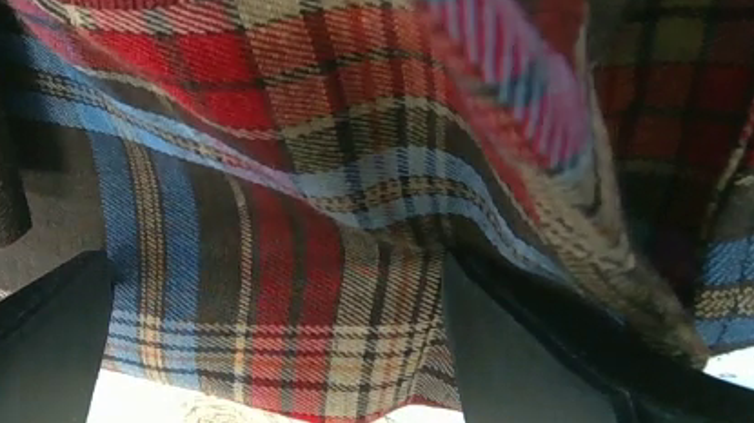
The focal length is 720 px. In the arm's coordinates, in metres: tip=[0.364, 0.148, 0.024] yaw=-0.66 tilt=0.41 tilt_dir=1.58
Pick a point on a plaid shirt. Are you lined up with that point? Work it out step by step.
Plaid shirt: at (215, 9)
Spot straight below the gripper: (275, 268)
Gap right in the picture ≈ 0.002 m
Gap up in the picture ≈ 0.065 m
Picture right, in the arm's axes = (cos(yaw), sin(yaw)) = (cos(-0.66), sin(-0.66)) = (0.790, -0.613)
Picture up, in the arm's axes = (-sin(yaw), cos(yaw)) = (0.613, 0.790)
Move = gap right * picture right + gap up * picture up = 0.002 * (0.790, -0.613) + 0.065 * (0.613, 0.790) = (0.041, 0.050) m
Target = tip + move = (0.364, 0.148) + (0.041, 0.050) = (0.405, 0.198) m
Distance to move = sqrt(0.041^2 + 0.050^2) = 0.065 m
Lined up (within 0.02 m)? 0.065 >= 0.02, so no
